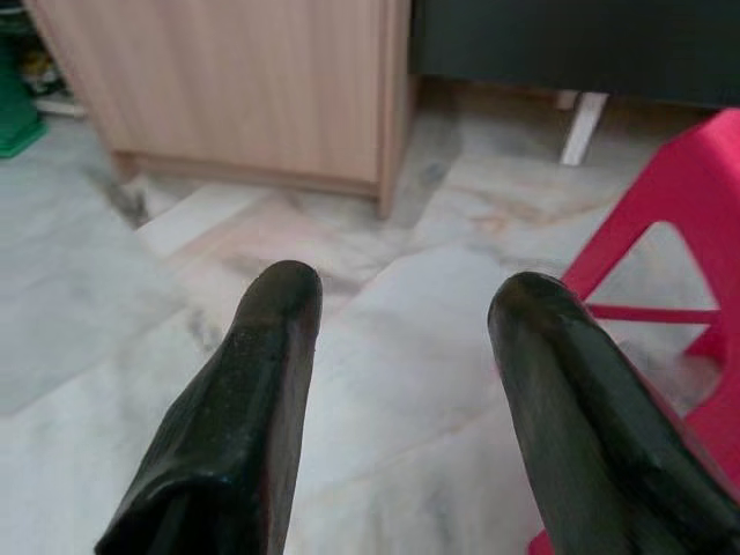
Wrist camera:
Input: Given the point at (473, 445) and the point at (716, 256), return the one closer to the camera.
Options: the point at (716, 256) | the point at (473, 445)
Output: the point at (716, 256)
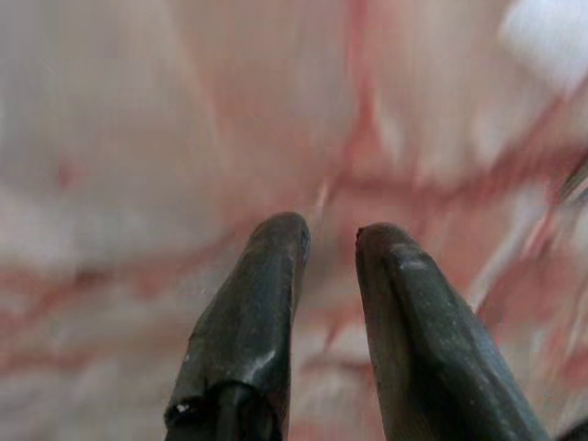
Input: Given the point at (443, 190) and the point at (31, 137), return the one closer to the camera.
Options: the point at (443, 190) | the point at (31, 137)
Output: the point at (31, 137)
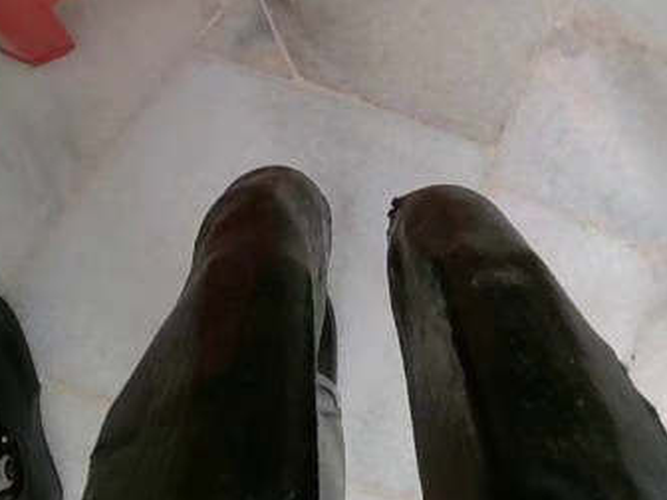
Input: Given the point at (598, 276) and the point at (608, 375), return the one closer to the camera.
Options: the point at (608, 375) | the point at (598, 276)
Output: the point at (608, 375)
